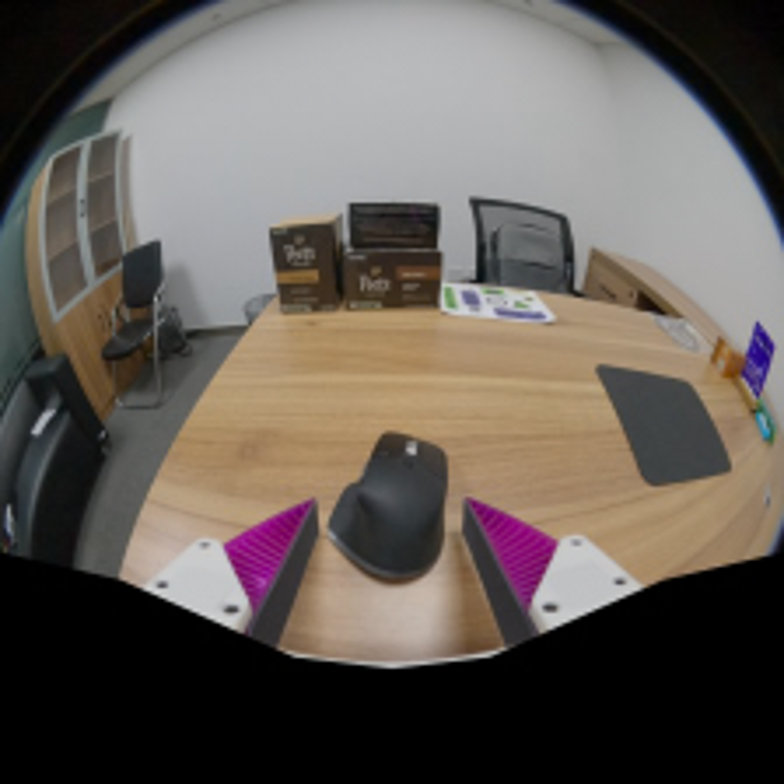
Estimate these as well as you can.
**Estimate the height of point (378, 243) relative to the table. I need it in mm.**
106mm.

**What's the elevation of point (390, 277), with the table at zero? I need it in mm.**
56mm.

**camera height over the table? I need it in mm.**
214mm.

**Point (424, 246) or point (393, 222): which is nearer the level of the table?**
Point (424, 246).

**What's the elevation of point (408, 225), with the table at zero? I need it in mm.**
135mm.

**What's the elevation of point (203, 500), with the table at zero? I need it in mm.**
0mm.

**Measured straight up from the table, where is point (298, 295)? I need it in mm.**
33mm.

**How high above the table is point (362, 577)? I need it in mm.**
0mm.

